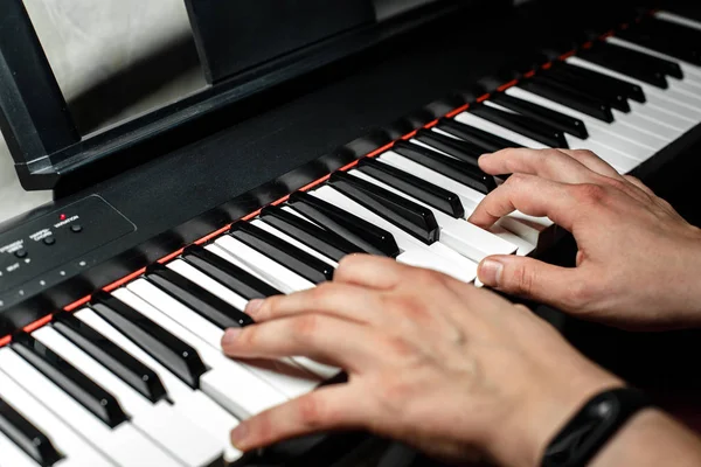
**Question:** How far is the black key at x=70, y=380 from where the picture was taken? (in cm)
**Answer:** approx. 73.9cm

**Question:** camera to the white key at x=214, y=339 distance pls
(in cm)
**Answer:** approx. 77.0cm

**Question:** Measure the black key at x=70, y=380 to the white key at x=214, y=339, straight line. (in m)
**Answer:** approx. 0.091m

